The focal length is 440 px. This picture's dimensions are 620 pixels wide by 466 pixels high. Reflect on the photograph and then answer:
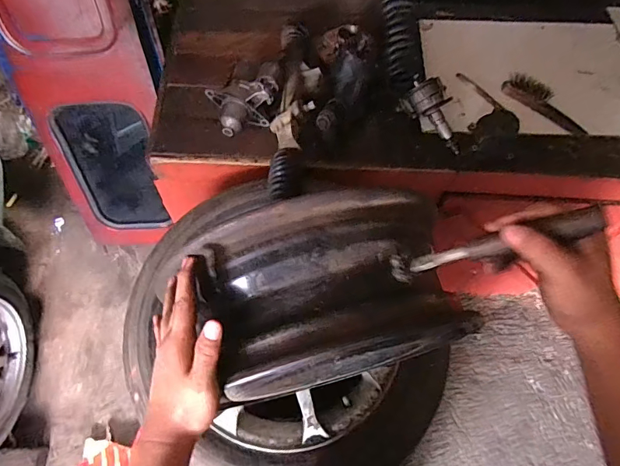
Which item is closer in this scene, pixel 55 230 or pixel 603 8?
pixel 603 8

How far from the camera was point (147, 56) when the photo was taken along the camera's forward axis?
103.8cm

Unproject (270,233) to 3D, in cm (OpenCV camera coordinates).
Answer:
(-3.9, 0.0, 43.2)

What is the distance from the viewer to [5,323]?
1292 millimetres

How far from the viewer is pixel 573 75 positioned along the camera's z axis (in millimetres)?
1042

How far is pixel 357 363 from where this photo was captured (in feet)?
2.107

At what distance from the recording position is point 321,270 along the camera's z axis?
42.9cm

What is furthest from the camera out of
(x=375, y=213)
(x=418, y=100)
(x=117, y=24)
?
(x=117, y=24)

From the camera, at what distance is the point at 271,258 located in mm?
431

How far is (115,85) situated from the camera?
1.084 m

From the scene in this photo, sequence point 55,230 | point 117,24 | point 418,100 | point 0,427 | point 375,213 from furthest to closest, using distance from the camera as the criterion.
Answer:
1. point 55,230
2. point 0,427
3. point 117,24
4. point 418,100
5. point 375,213

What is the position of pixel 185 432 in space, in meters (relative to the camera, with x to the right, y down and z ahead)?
(-0.107, 0.171, 0.375)

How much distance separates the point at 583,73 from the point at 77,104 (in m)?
1.252

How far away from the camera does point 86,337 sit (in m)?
1.486

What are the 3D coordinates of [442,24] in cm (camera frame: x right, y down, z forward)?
(31.9, -50.3, 105.7)

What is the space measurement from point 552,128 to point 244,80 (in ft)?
2.140

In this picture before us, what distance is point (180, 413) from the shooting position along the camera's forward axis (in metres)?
0.374

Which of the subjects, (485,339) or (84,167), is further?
(485,339)

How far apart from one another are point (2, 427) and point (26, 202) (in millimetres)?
795

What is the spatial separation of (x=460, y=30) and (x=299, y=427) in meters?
0.966

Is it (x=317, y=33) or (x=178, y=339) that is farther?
(x=317, y=33)

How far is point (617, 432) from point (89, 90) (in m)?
1.213

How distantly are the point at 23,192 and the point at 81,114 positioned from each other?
0.669m
